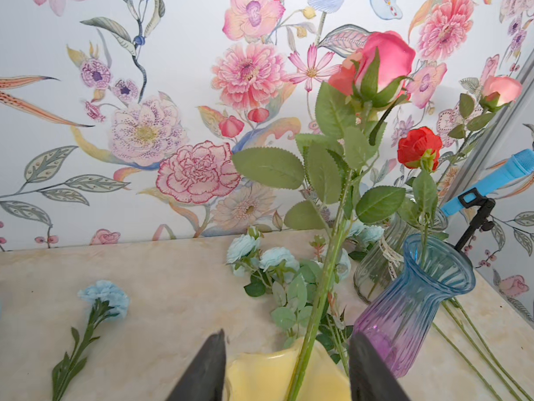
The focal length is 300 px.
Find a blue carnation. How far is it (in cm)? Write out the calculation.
Position in the image: (104, 290)
Edge pixels: (89, 286), (127, 306)
Apparent span = sqrt((127 - 89)^2 + (306 - 286)^2) = 43 px
Real span: about 6.0 cm
Distance from the camera = focal length * real span / apparent span = 300 * 6.0 / 43 = 41.9 cm
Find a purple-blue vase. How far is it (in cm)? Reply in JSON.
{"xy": [396, 320], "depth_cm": 44.3}
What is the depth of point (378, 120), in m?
0.280
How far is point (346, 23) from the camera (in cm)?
50.4
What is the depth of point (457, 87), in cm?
68.4
